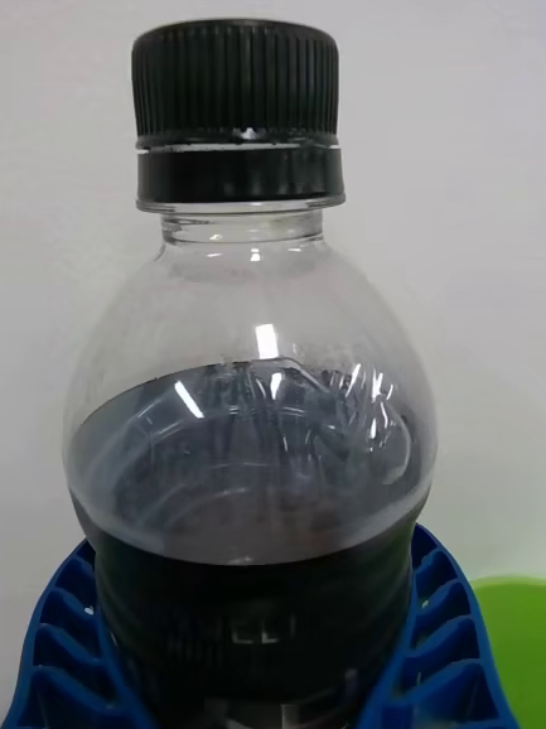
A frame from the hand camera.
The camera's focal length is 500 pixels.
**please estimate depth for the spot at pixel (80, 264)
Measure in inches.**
roughly 6.1 inches

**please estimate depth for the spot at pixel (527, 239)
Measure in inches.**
roughly 7.9 inches

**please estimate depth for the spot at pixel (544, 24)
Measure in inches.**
roughly 6.7 inches

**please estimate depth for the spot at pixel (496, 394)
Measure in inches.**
roughly 8.9 inches

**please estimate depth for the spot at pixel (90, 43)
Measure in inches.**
roughly 5.4 inches

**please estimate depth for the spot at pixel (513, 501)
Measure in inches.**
roughly 10.2 inches

